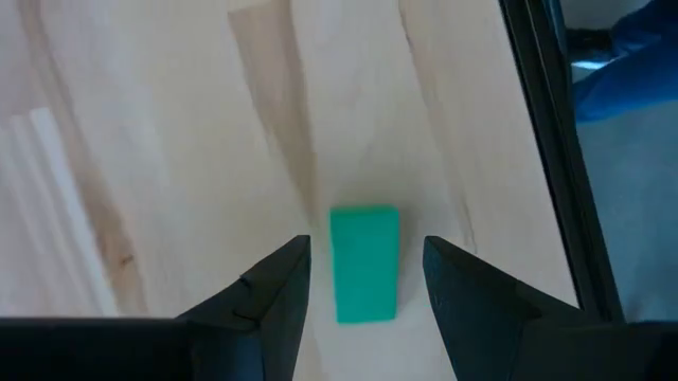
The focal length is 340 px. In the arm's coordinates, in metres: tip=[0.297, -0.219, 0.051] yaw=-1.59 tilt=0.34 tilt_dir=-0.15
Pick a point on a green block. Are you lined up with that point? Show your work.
Green block: at (364, 286)
Spot straight below the gripper: (359, 235)
Offset right in the image ≈ 0.002 m
Offset up in the image ≈ -0.024 m
Image right, in the arm's axes = (cos(yaw), sin(yaw)) = (cos(-1.59), sin(-1.59)) = (-0.019, -1.000)
Image up, in the arm's axes = (-sin(yaw), cos(yaw)) = (1.000, -0.019)
Move = offset right · image right + offset up · image up = 0.002 · (-0.019, -1.000) + (-0.024) · (1.000, -0.019) = (-0.024, -0.002) m
New position = tip + move = (0.297, -0.219) + (-0.024, -0.002) = (0.273, -0.221) m
Distance to move = √((-0.024)² + (-0.002)²) = 0.024 m
Lined up (within 0.02 m)? 0.024 ≥ 0.02, so no
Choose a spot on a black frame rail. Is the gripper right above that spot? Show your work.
Black frame rail: at (546, 138)
Spot straight below the gripper: (359, 235)
Offset right in the image ≈ 0.100 m
Offset up in the image ≈ 0.047 m
Image right, in the arm's axes = (cos(yaw), sin(yaw)) = (cos(-1.59), sin(-1.59)) = (-0.019, -1.000)
Image up, in the arm's axes = (-sin(yaw), cos(yaw)) = (1.000, -0.019)
Move = offset right · image right + offset up · image up = 0.100 · (-0.019, -1.000) + 0.047 · (1.000, -0.019) = (0.045, -0.101) m
New position = tip + move = (0.297, -0.219) + (0.045, -0.101) = (0.342, -0.320) m
Distance to move = √(0.045² + (-0.101)²) = 0.111 m
Lined up (within 0.02 m)? 0.111 ≥ 0.02, so no
